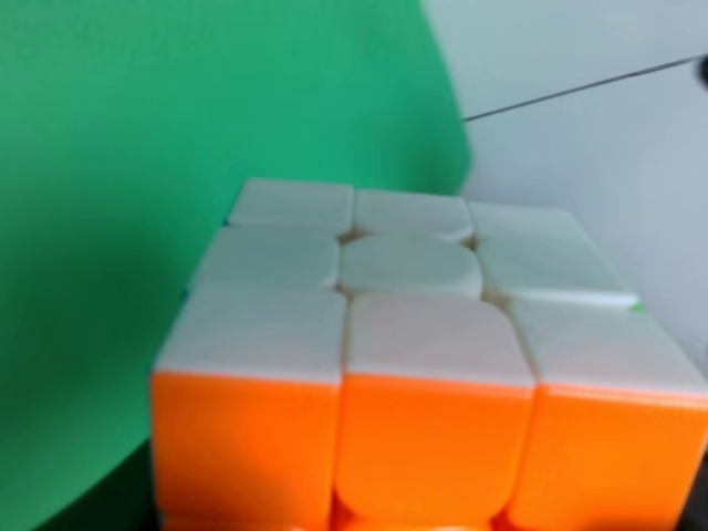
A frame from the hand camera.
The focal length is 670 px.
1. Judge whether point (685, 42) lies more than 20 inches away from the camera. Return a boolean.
True
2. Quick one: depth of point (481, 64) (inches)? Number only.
30.1
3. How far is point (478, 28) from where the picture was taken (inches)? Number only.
29.6
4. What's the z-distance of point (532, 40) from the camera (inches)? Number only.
29.2
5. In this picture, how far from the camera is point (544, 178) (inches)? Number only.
30.9
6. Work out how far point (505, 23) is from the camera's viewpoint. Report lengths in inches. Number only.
29.4
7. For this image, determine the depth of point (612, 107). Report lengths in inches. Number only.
28.8
